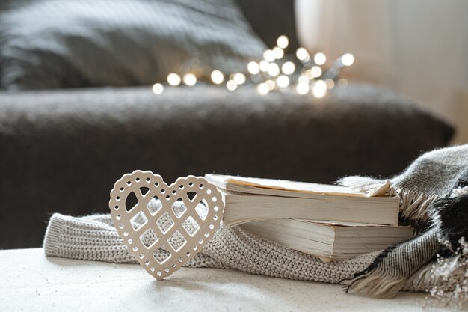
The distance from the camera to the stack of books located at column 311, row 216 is eighty-nine centimetres.
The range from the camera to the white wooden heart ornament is ninety-six centimetres.
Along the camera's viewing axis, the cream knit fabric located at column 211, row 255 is ninety-four centimetres out.
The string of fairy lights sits one hundred ninety centimetres from the camera.
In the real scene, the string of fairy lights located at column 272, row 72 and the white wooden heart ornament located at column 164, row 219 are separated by ninety-eight centimetres, point to point.
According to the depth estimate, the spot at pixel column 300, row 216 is eighty-nine centimetres from the camera.
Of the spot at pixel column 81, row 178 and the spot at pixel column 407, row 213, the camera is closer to the spot at pixel column 407, row 213.
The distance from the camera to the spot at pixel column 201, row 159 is one hundred fifty-nine centimetres.
